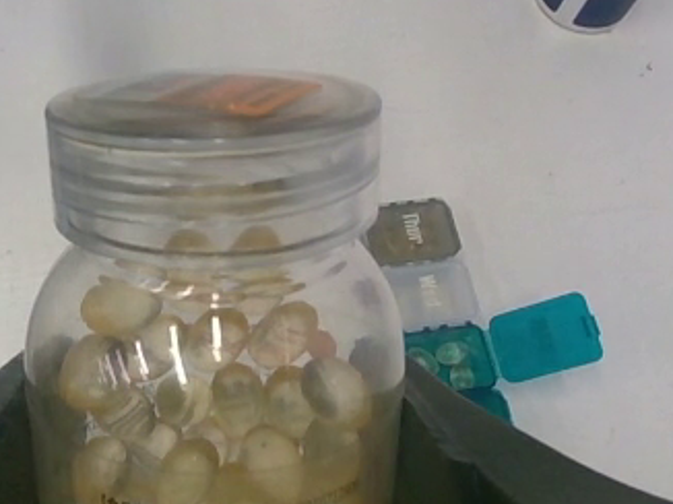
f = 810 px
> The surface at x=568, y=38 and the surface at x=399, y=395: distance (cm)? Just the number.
37.1
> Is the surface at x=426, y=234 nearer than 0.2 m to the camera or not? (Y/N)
N
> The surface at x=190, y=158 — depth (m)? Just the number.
0.077
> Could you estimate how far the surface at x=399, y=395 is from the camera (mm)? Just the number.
113
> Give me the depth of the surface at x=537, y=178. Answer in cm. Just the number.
40.1
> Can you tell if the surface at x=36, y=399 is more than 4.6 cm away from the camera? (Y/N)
Y
